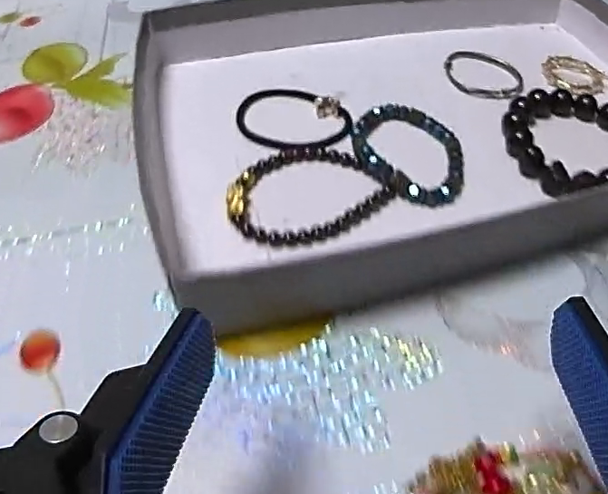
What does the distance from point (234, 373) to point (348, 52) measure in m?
0.213

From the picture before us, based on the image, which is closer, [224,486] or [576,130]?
[224,486]

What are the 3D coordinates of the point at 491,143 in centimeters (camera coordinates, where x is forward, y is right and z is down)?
(26.3, 9.3, -5.1)

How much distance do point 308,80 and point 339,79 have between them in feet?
0.056

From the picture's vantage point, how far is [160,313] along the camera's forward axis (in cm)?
20.0

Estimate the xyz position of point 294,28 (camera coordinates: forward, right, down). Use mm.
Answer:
(313, -8, -128)

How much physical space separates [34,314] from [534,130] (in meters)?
0.253

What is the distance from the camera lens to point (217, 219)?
0.227m

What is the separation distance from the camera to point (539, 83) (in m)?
0.302

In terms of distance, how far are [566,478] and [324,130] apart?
19.0 cm

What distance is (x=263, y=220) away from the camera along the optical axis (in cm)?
22.6

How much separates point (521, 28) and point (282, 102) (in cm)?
19.2

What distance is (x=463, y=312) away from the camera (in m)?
0.200

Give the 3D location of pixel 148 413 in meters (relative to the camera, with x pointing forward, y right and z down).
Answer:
(0.087, -0.026, 0.028)

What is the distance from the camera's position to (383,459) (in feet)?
0.540

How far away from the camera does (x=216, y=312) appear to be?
0.590 ft

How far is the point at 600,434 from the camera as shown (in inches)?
3.40

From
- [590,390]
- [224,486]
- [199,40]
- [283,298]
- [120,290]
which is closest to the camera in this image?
[590,390]

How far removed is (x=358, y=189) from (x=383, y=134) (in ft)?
0.143

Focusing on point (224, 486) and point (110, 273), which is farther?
point (110, 273)

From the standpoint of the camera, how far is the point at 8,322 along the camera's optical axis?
7.62 inches

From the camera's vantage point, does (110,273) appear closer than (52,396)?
No

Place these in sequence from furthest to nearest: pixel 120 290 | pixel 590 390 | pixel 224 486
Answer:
1. pixel 120 290
2. pixel 224 486
3. pixel 590 390
